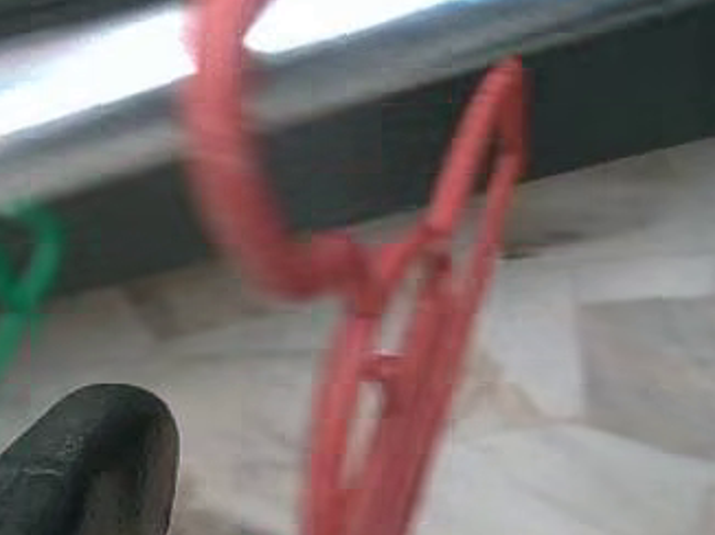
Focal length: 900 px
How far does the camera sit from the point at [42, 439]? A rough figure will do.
Roughly 81 millimetres from the viewpoint.
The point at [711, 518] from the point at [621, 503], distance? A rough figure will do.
About 94 millimetres.
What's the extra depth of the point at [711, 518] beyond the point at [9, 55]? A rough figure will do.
Looks like 815 millimetres.
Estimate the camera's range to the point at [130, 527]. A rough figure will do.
83 millimetres or so.
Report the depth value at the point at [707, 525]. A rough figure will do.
I'd estimate 917 millimetres.
